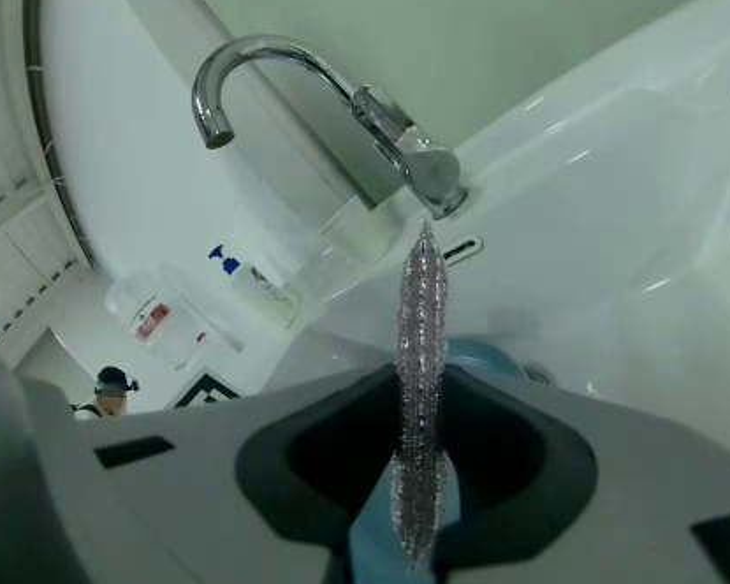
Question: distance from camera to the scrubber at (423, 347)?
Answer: 11 cm

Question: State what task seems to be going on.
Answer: cleaning a sink with a scrubber

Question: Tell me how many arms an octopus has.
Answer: An octopus has eight arms.

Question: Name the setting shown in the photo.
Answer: a washroom sink area

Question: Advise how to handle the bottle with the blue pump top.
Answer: Keep it upright and grip its body

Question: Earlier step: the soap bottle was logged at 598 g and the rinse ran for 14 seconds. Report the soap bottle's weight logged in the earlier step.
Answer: 598 g

